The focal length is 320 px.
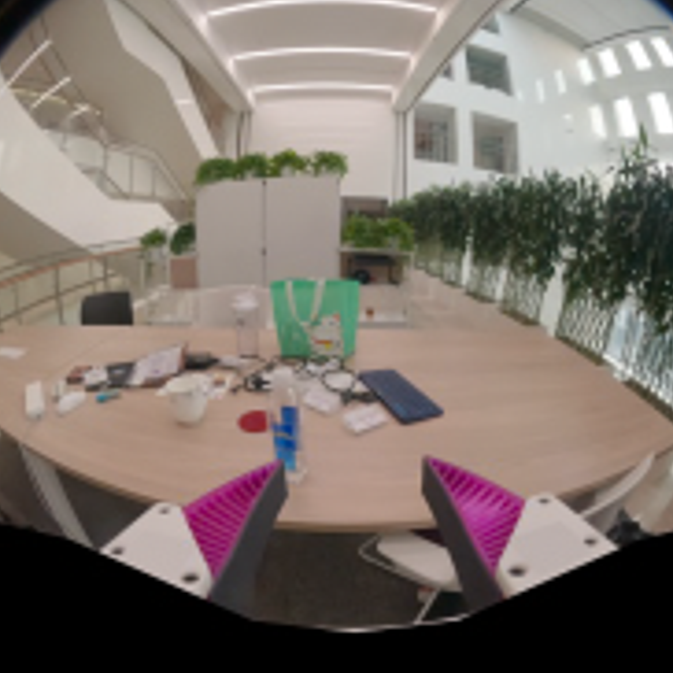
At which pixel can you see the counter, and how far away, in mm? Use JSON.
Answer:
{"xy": [497, 390], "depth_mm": 864}

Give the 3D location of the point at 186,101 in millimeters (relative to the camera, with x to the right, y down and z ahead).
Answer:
(-2934, -4424, 4331)

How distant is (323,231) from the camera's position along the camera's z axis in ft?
10.41

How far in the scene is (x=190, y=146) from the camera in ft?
16.56

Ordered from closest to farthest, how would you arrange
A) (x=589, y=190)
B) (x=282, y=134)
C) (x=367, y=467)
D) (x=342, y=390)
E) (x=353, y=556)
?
1. (x=367, y=467)
2. (x=342, y=390)
3. (x=353, y=556)
4. (x=589, y=190)
5. (x=282, y=134)

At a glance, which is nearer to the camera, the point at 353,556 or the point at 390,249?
the point at 353,556

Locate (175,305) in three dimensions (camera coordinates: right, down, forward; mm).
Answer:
(-2184, -424, 3979)

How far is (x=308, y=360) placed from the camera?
1055 millimetres

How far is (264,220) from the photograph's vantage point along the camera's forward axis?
3.15 meters

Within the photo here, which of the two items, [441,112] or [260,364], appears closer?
[260,364]

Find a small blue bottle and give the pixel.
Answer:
(290,438)

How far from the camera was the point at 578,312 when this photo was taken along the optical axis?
7.104 ft

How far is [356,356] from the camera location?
1.12m

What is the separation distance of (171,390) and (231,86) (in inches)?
287.00

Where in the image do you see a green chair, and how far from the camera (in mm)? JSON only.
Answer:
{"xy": [316, 312], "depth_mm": 1026}

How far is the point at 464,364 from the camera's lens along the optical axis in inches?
41.60

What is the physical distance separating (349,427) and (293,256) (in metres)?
2.79

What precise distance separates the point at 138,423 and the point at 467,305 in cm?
354.7

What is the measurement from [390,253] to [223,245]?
69.64 inches

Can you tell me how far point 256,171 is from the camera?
10.064 feet
